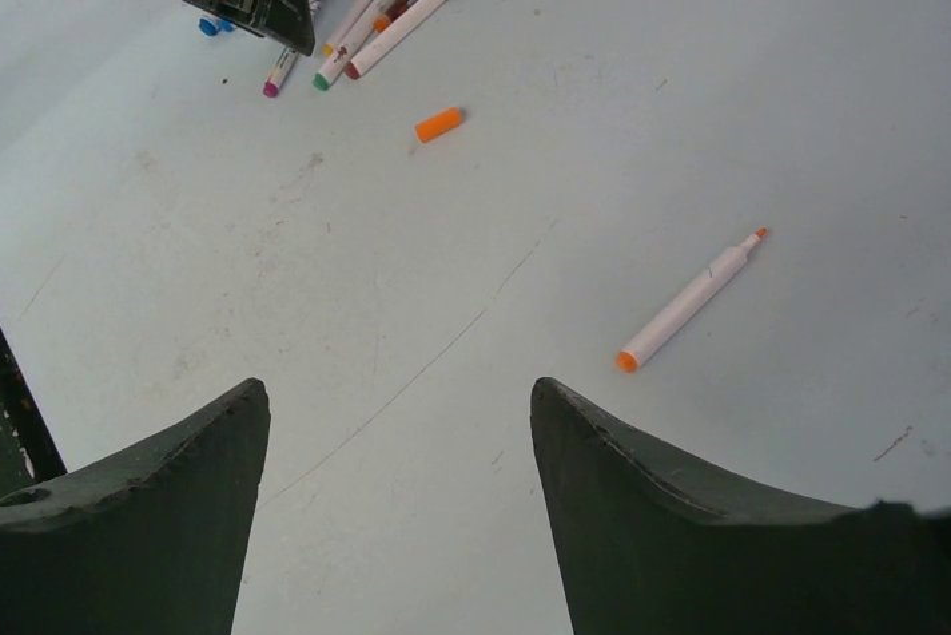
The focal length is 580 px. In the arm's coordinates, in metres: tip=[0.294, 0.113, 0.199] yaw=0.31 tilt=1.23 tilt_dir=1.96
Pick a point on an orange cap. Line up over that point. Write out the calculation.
Orange cap: pixel (444, 120)
Going straight down, the gripper lands at: (480, 461)
Error right in the image ~ -0.012 m
Error up in the image ~ 0.222 m
Image right, in the arm's axes = (cos(yaw), sin(yaw)) = (cos(0.31), sin(0.31)) = (0.952, 0.305)
Image up, in the arm's axes = (-sin(yaw), cos(yaw)) = (-0.305, 0.952)
Move = error right * image right + error up * image up = -0.012 * (0.952, 0.305) + 0.222 * (-0.305, 0.952) = (-0.079, 0.208) m
New position = tip + move = (0.294, 0.113) + (-0.079, 0.208) = (0.215, 0.321) m
Length of the move = sqrt((-0.079)**2 + 0.208**2) = 0.222 m
Lined up before the move (within 0.02 m)? 0.222 >= 0.02, so no
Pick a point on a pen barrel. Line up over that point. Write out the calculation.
Pen barrel: pixel (727, 264)
Going straight down, the gripper lands at: (480, 461)
Error right in the image ~ 0.144 m
Error up in the image ~ 0.101 m
Image right, in the arm's axes = (cos(yaw), sin(yaw)) = (cos(0.31), sin(0.31)) = (0.952, 0.305)
Image up, in the arm's axes = (-sin(yaw), cos(yaw)) = (-0.305, 0.952)
Move = error right * image right + error up * image up = 0.144 * (0.952, 0.305) + 0.101 * (-0.305, 0.952) = (0.106, 0.140) m
New position = tip + move = (0.294, 0.113) + (0.106, 0.140) = (0.400, 0.253) m
Length of the move = sqrt(0.106**2 + 0.140**2) = 0.176 m
Lined up before the move (within 0.02 m)? 0.176 >= 0.02, so no
